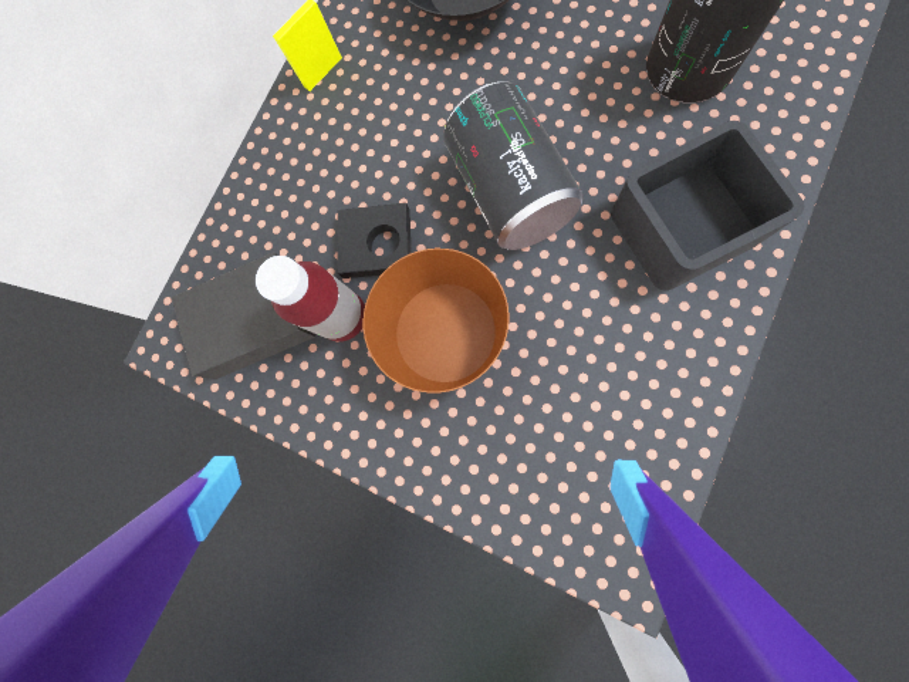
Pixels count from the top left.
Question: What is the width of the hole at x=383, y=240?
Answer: 3 cm

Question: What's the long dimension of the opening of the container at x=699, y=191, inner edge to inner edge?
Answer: 8 cm

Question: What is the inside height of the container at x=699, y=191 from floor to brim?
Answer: 5 cm

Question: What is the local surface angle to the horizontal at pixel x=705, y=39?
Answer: 90°

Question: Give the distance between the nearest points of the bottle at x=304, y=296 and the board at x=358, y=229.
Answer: 1 cm

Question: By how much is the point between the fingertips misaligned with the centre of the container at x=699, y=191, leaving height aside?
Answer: 25 cm

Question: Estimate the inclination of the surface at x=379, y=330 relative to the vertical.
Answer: 12°

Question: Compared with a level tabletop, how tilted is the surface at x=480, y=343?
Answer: 0°

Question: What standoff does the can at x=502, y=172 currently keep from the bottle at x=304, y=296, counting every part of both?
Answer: 12 cm

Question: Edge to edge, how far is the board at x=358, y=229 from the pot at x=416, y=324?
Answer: 2 cm

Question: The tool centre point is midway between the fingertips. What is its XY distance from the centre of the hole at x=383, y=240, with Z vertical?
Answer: 19 cm

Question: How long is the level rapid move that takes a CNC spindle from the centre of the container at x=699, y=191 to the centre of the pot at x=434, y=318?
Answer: 22 cm

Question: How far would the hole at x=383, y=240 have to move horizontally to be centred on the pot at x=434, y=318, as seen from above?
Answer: 10 cm

